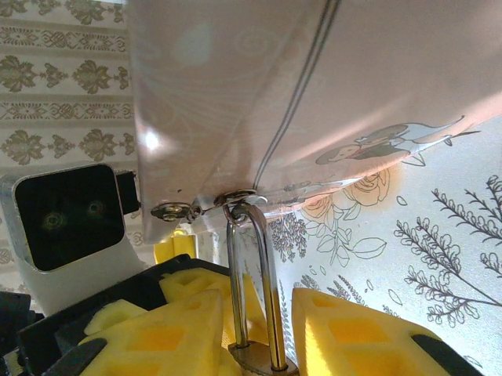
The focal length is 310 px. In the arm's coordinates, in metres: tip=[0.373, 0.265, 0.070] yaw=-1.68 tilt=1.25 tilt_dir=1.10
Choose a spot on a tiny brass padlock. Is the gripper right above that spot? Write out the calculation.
Tiny brass padlock: at (262, 359)
Spot straight below the gripper: (269, 302)
Error right in the picture: about 0.001 m
Error up in the picture: about -0.017 m
Picture right, in the arm's axes = (cos(yaw), sin(yaw)) = (cos(-1.68), sin(-1.68)) = (-0.109, -0.994)
Picture up, in the arm's axes = (-sin(yaw), cos(yaw)) = (0.994, -0.109)
Move = error right * picture right + error up * picture up = 0.001 * (-0.109, -0.994) + (-0.017) * (0.994, -0.109) = (-0.017, 0.001) m
New position = tip + move = (0.373, 0.265) + (-0.017, 0.001) = (0.356, 0.266) m
Length of the move = sqrt((-0.017)^2 + 0.001^2) = 0.017 m
Lined up (within 0.02 m)? 0.017 < 0.02, so yes
